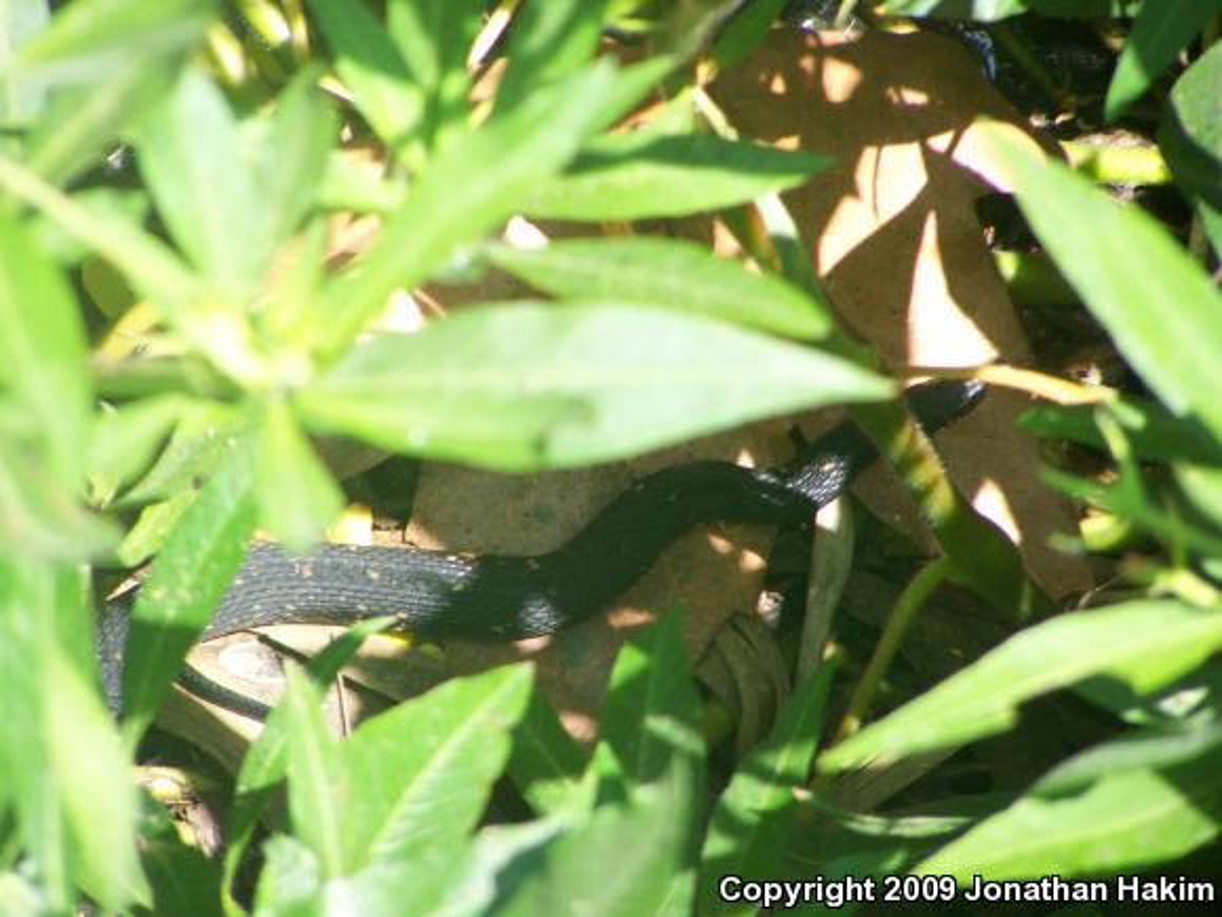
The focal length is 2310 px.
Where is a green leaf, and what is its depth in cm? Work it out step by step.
Position in the image: (567, 384)
Edge pixels: (298, 397), (883, 380)
Size in the image = sqrt((883 - 298)**2 + (397 - 380)**2) = 585 px
Actual size ~ 13.5 cm
Depth = focal length * actual size / size in the image = 2310 * 13.5 / 585 = 53.3 cm
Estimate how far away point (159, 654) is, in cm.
73.1
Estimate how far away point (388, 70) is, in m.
0.623
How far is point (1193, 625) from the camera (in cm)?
61.5
